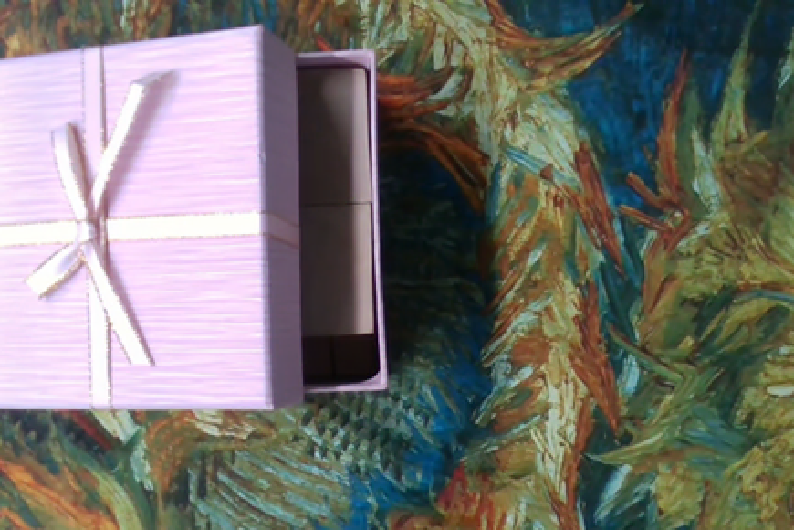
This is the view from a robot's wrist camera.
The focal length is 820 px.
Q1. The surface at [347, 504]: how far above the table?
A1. Its height is 0 in.

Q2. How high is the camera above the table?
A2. It's 17 in up.

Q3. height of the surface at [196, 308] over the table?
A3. It's 4 in up.

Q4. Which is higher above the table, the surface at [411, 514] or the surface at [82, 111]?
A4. The surface at [82, 111] is higher.

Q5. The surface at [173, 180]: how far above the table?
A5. Its height is 4 in.

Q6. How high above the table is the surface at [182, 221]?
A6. It's 4 in up.

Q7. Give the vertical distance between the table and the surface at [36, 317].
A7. It's 3 in up.

